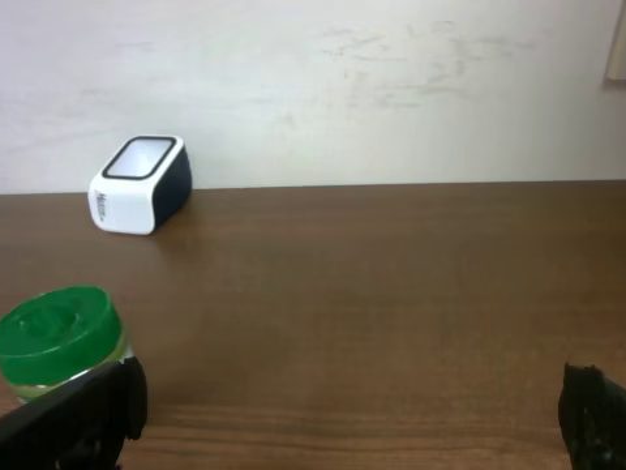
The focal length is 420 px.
**Question:** how far left-right is the green container @ 59,334 relative to the hand
Tell me briefly.
**Answer:** 16.4 cm left to line up with the green container @ 59,334.

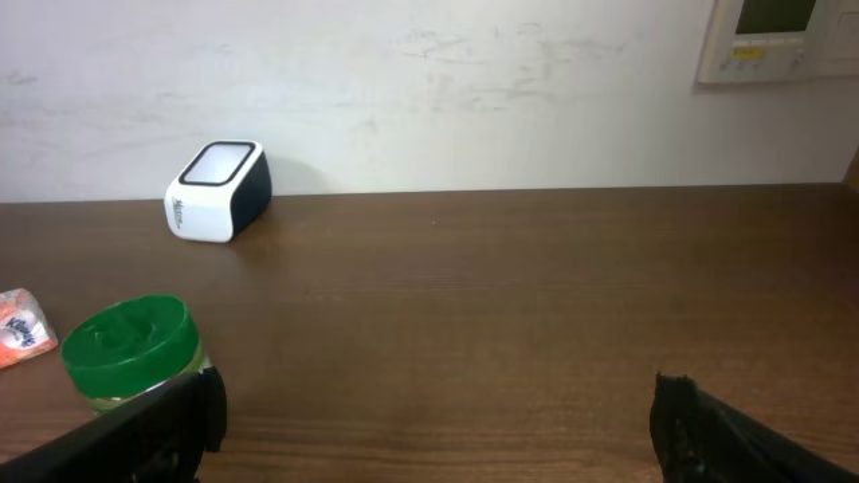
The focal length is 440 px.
**Question:** how far left-right is the green container @ 136,346 relative to the hand
Tell me briefly.
**Answer:** 16.3 cm left to line up with the green container @ 136,346.

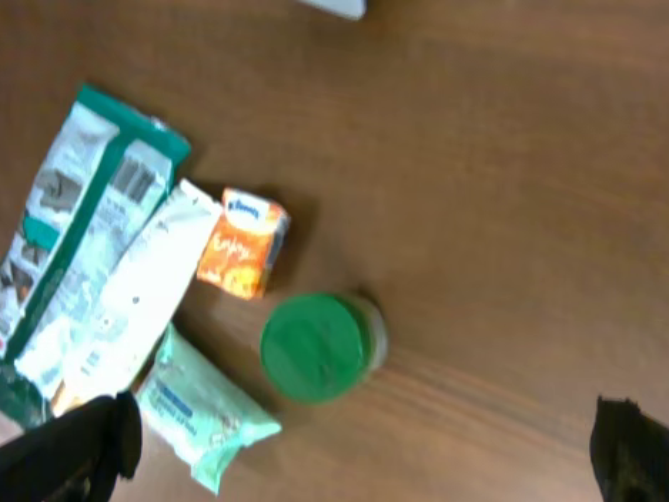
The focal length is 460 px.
**Question:** how far left-right is the green container @ 323,335 relative to the hand
Tell me briefly.
**Answer:** 1.8 cm left to line up with the green container @ 323,335.

